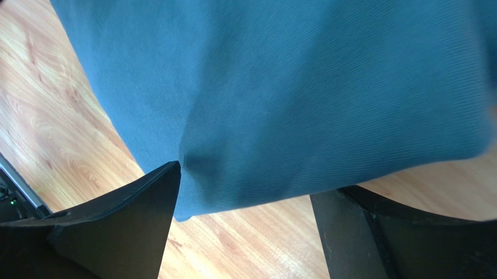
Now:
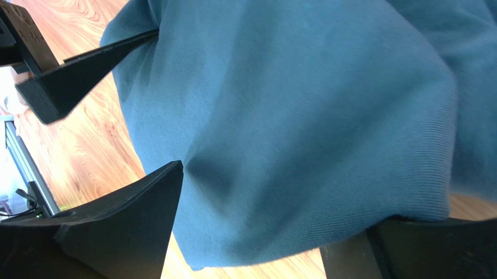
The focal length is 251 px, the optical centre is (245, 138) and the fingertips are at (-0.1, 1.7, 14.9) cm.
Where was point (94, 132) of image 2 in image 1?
[56, 101]
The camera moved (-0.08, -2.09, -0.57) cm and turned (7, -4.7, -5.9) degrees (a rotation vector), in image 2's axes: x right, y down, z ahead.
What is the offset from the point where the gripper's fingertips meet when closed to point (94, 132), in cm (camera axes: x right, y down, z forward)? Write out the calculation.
In image 1: (56, 101)
Lens distortion: small
Corrected for the turn = (56, 101) rotated by (-7, 4.7, 5.9) degrees = (92, 116)
Shift in y = 116 − 132 = -16 px
Pixels from centre = 116 − 138 = -22 px
Depth = (focal length × move down − pixels from centre × move ahead) / shift = (251 × (-2.09) − (-22) × (-0.57)) / (-16) = (-524.59 − 12.54) / (-16) = -537.13 / (-16) = 33.6 cm
Right of the camera = (x − centre x) × depth / focal length = (94 − 245) × 33.6 / 251 = -20.2 cm
Down from the camera = (y − centre y) × depth / focal length = (132 − 138) × 33.6 / 251 = -0.8 cm
Offset = (right, down, depth) − fingertips = (-20.2, -0.8, 33.6) − (-0.1, 1.7, 14.9) = (-20.1, -2.5, 18.7) cm
Between the fingers? no
